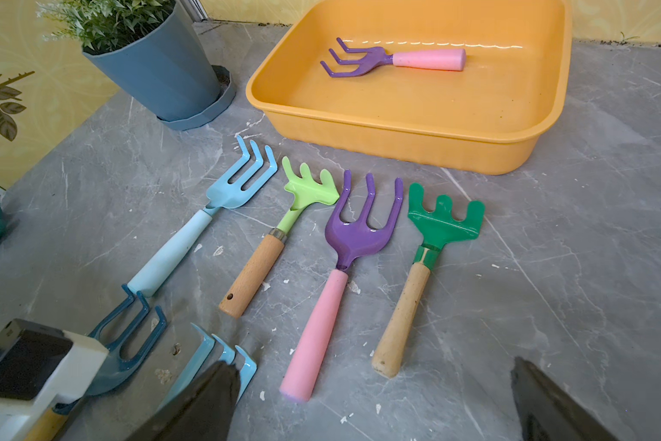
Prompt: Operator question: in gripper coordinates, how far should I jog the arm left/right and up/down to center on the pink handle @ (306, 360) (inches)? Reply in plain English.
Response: In the gripper's frame, pointing the fingers straight at the pink handle @ (306, 360) calls for a shift of 1.8 in to the left and 4.7 in down.

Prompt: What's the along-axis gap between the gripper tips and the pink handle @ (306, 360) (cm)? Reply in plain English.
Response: Projected onto the approach axis, the distance from the fingertips to the pink handle @ (306, 360) comes to 9.8 cm.

